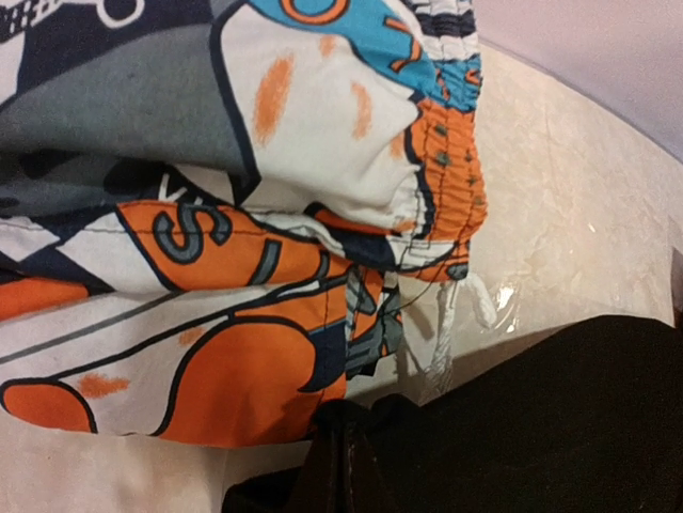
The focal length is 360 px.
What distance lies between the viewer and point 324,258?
114 mm

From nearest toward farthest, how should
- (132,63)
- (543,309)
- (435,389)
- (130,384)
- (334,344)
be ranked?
(132,63), (130,384), (334,344), (435,389), (543,309)

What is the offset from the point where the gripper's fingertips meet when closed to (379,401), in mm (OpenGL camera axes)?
(20, -25, -83)

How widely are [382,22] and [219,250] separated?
82 millimetres

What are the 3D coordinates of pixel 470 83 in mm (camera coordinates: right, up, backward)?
(48, 61, -117)

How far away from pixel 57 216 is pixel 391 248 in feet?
0.330

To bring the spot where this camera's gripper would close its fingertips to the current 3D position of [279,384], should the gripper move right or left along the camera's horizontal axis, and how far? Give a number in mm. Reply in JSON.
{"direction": "left", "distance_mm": 21}

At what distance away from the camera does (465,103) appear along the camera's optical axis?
116 millimetres

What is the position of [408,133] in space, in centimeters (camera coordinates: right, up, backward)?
(2.0, 3.4, -10.1)

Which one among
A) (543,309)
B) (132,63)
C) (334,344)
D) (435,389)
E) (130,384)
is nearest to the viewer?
(132,63)

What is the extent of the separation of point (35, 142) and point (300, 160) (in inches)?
2.81

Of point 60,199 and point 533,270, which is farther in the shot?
point 533,270

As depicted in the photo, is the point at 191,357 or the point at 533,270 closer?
the point at 191,357

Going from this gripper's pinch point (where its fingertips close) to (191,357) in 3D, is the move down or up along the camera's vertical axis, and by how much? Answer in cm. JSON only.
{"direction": "up", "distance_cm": 2.0}

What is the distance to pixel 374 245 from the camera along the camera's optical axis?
0.375ft

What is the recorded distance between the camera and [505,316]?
209 millimetres

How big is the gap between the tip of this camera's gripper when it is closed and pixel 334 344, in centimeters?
3.9

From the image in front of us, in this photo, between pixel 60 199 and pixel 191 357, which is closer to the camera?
pixel 60 199

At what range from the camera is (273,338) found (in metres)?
0.112

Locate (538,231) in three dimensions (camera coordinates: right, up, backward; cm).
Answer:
(14.3, 1.4, -23.4)

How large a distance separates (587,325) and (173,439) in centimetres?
26.8

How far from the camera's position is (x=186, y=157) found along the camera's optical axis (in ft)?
0.253

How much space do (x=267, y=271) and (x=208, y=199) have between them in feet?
0.087

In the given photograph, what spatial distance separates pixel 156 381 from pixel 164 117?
77 millimetres

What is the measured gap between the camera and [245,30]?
0.079 metres

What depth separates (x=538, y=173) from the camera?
0.250 m

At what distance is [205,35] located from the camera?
0.076 meters
